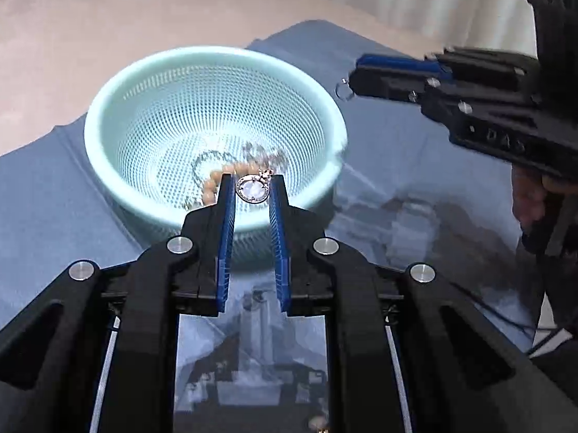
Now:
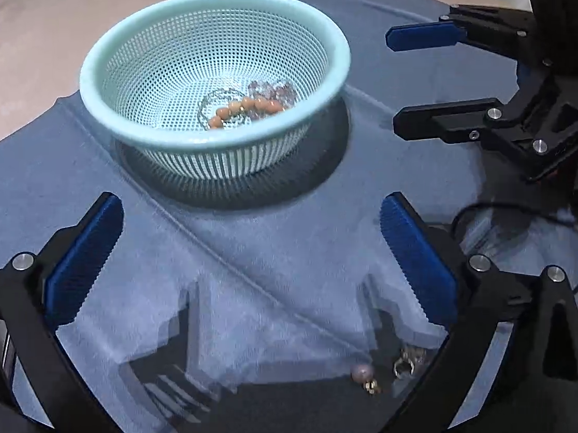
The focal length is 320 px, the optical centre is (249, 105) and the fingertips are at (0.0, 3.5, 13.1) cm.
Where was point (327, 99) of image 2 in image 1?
[318, 195]
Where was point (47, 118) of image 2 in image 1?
[44, 144]
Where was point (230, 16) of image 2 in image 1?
[235, 74]
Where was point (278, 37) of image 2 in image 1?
[278, 103]
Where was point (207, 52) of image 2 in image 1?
[208, 104]
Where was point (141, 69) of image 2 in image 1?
[142, 115]
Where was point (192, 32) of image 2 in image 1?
[195, 84]
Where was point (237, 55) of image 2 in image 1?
[236, 111]
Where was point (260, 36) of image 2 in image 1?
[261, 98]
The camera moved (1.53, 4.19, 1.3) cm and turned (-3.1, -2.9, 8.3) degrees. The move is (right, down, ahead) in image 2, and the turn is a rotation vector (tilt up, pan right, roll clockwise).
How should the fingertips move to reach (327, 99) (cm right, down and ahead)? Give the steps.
In image 1: (318, 195)
Lens distortion: small
With the camera's turn undone = (318, 195) rotated by (3.1, 2.9, -8.3) degrees = (345, 166)
Disparity in y = 166 - 99 = 67 px
Pixels from centre = 166 - 105 = 61 px
Depth = (focal length × move down - pixels from centre × move ahead) / disparity = (320 × 4.19 - 61 × 1.3) / 67 = (1340.8 - 79.3) / 67 = 1261.5 / 67 = 18.8 cm
Right of the camera = (x - centre x) × depth / focal length = (327 - 249) × 18.8 / 320 = 4.6 cm
Down from the camera = (y - centre y) × depth / focal length = (99 - 105) × 18.8 / 320 = -0.4 cm
From the fingertips = (right, down, depth) - fingertips = (4.6, -0.4, 18.8) - (0.0, 3.5, 13.1) = (4.6, -3.9, 5.7) cm
Is that point where the fingertips would close? no
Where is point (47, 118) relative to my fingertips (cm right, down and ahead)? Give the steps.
In image 1: (44, 144)
Lens distortion: too large to triangulate
Depth by eye ≈ 28.4 cm
Right of the camera ≈ -20.9 cm
Down from the camera ≈ 1.4 cm
From the fingertips = (right, down, depth) - fingertips = (-20.9, 1.4, 28.4) - (0.0, 3.5, 13.1) = (-20.9, -2.1, 15.3) cm
Is that point where the fingertips would close? no
